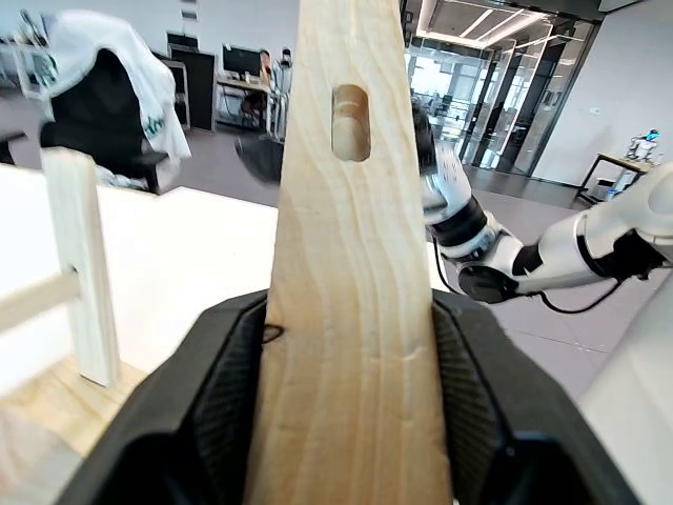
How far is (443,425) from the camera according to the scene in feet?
0.224

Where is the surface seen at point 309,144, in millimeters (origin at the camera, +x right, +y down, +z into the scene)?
(-10, -37, 91)

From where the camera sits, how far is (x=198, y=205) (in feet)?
2.447

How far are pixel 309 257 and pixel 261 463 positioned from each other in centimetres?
4.6

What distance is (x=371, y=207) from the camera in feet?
0.283

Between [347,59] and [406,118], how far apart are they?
0.028 m

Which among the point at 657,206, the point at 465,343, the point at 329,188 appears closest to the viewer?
the point at 465,343

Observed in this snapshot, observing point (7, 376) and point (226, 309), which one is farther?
point (7, 376)

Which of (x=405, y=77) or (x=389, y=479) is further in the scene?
(x=405, y=77)

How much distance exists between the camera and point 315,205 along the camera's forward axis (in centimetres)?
8.6

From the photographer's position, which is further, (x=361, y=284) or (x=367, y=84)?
(x=367, y=84)

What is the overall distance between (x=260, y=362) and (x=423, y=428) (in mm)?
39

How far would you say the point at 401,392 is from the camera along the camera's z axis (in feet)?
0.230

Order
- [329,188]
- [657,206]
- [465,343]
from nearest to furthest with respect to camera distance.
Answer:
[465,343] < [329,188] < [657,206]

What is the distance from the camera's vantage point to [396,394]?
0.070 m

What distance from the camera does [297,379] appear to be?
70 mm

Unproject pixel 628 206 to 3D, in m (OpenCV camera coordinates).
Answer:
(0.254, -0.061, 0.284)

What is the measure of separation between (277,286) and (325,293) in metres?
0.012

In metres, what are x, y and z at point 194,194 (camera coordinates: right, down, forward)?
(-0.370, -0.201, 0.790)

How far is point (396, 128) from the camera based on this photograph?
9.6 centimetres

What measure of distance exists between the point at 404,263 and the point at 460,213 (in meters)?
0.292

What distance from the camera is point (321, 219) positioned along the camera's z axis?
0.277 feet
